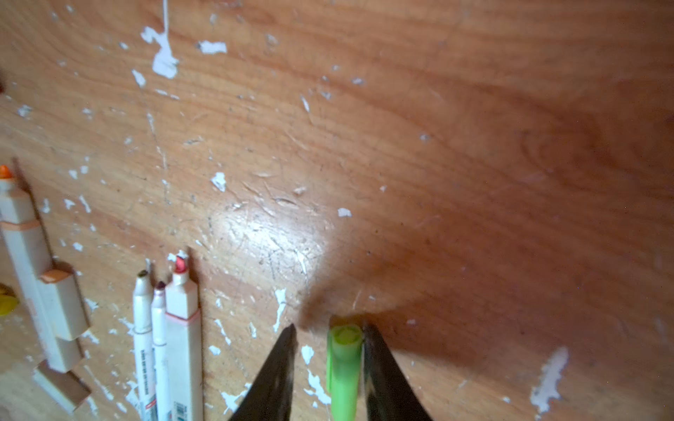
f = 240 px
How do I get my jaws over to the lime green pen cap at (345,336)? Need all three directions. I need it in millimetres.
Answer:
Right by 7 mm, then up by 3 mm, then back by 1 mm.
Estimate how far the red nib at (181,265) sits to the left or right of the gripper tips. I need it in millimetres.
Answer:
Left by 63 mm.
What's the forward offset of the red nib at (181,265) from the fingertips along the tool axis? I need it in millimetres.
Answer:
20 mm.
